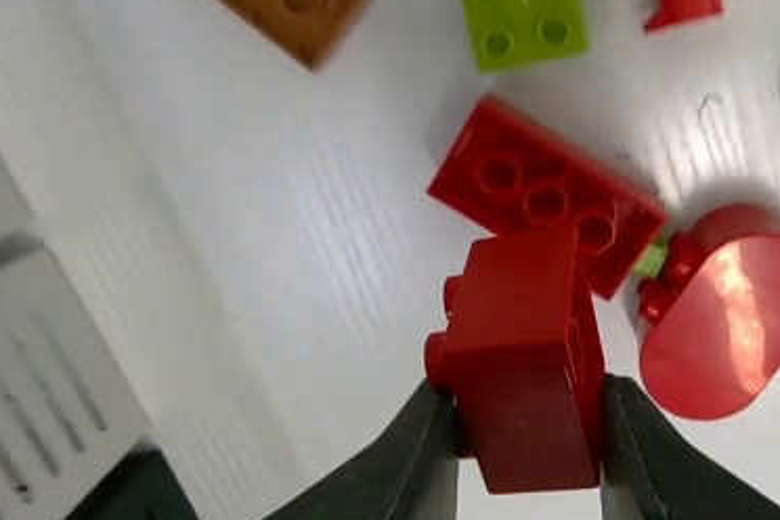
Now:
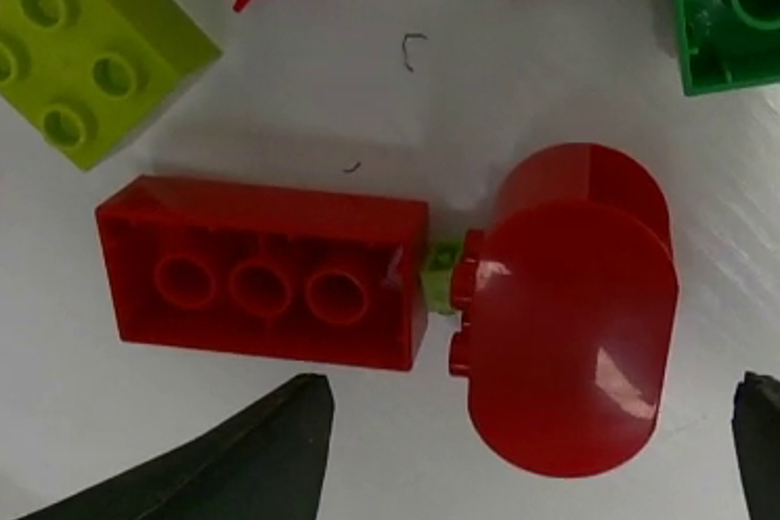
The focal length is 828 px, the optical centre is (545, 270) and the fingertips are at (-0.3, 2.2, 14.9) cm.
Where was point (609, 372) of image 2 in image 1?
[747, 354]
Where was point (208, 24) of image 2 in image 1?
[594, 26]
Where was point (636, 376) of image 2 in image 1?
[760, 364]
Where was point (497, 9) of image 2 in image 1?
[776, 108]
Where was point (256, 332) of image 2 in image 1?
[519, 228]
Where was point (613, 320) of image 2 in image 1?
[769, 322]
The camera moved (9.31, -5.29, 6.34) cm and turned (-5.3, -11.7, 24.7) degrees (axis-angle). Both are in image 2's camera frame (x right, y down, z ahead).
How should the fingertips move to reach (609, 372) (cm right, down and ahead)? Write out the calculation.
In image 1: (747, 354)
Lens distortion: small
With the camera's turn undone = (747, 354) rotated by (5.3, 11.7, -24.7) degrees = (935, 146)
Shift in x = 935 − 609 = 326 px
Pixels from centre = 935 − 545 = 390 px
Depth = (focal length × move right − pixels from centre × move ahead) ÷ shift = (828 × 9.31 − 390 × 6.34) ÷ 326 = (7708.68 − 2472.6) ÷ 326 = 5236.08 ÷ 326 = 16.1 cm
Right of the camera = (x − centre x) × depth ÷ focal length = (609 − 545) × 16.1 ÷ 828 = 1.2 cm
Down from the camera = (y − centre y) × depth ÷ focal length = (372 − 270) × 16.1 ÷ 828 = 2.0 cm
Offset = (right, down, depth) − fingertips = (1.2, 2.0, 16.1) − (-0.3, 2.2, 14.9) = (1.5, -0.2, 1.2) cm
Between the fingers? maybe
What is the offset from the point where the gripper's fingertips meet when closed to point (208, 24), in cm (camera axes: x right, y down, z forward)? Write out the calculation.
In image 1: (594, 26)
Lens distortion: small
With the camera's turn undone = (594, 26) rotated by (5.3, 11.7, -24.7) degrees = (636, -99)
Shift in x = 636 − 208 = 428 px
Pixels from centre = 636 − 545 = 91 px
Depth = (focal length × move right − pixels from centre × move ahead) ÷ shift = (828 × 9.31 − 91 × 6.34) ÷ 428 = (7708.68 − 576.94) ÷ 428 = 7131.74 ÷ 428 = 16.7 cm
Right of the camera = (x − centre x) × depth ÷ focal length = (208 − 545) × 16.7 ÷ 828 = -6.8 cm
Down from the camera = (y − centre y) × depth ÷ focal length = (24 − 270) × 16.7 ÷ 828 = -5.0 cm
Offset = (right, down, depth) − fingertips = (-6.8, -5.0, 16.7) − (-0.3, 2.2, 14.9) = (-6.5, -7.2, 1.8) cm
Between the fingers? no
